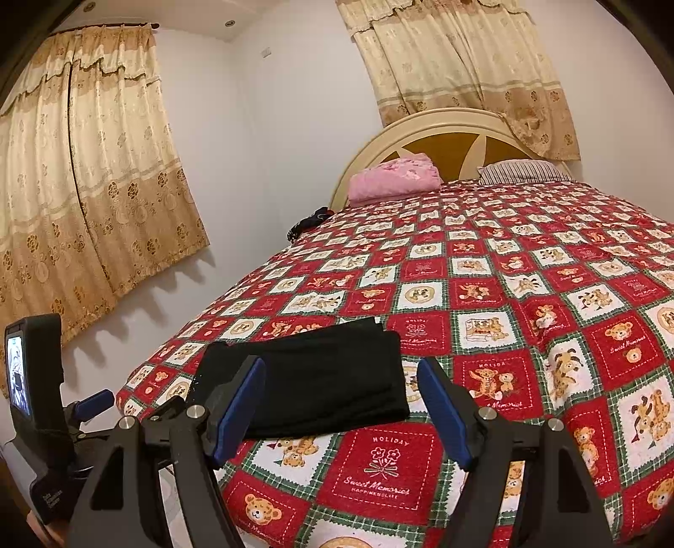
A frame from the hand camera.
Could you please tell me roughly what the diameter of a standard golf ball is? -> A standard golf ball is about 43 millimetres in diameter.
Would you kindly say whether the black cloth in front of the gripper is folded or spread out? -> The black cloth is folded.
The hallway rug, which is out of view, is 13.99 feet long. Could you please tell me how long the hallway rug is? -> The hallway rug is 13.99 feet long.
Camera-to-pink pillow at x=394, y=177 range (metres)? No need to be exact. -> 1.4 m
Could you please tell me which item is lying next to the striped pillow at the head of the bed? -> A pink pillow is lying next to the striped pillow.
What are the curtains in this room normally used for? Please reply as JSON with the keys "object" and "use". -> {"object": "curtains", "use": "covering windows to block light and give privacy"}
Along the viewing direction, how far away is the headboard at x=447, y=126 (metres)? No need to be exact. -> 1.4 m
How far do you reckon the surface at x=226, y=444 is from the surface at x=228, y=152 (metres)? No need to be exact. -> 2.1 m
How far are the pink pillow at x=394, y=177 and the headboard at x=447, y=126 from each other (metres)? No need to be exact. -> 0.6 m
